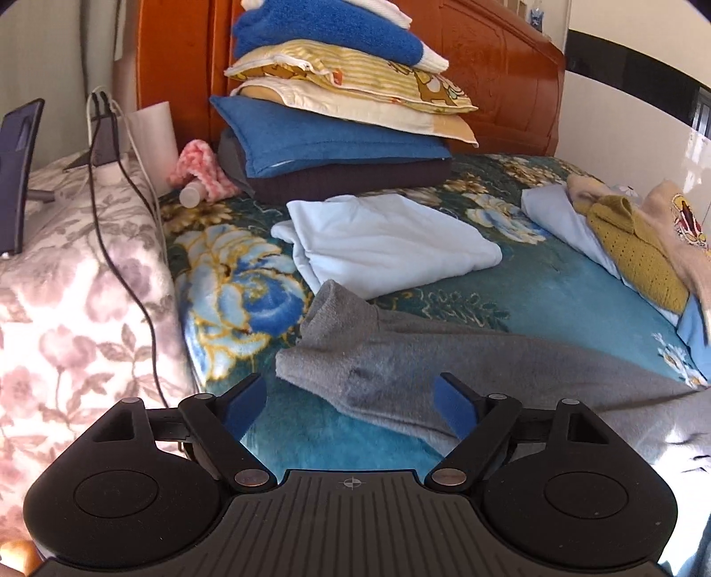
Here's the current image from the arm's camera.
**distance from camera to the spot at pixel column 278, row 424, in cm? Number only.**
21.6

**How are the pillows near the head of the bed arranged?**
Stacked in a pile

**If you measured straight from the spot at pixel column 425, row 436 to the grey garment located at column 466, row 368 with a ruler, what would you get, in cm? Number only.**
6.5

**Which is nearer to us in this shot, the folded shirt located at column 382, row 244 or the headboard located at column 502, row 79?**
folded shirt

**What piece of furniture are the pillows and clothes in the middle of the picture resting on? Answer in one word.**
Bed

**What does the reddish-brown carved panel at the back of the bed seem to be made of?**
Wood

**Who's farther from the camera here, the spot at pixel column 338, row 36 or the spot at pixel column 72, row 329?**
spot at pixel column 338, row 36

